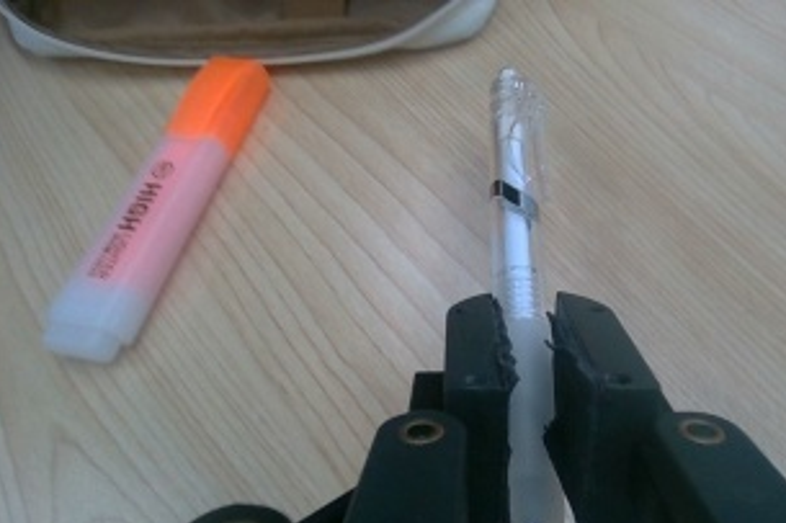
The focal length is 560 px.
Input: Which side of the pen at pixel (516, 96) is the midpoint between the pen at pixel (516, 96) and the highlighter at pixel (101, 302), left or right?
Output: Left.
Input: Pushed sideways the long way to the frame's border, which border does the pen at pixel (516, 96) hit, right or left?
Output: Left.
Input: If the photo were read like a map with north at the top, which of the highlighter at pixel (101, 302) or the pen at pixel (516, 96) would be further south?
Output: The highlighter.
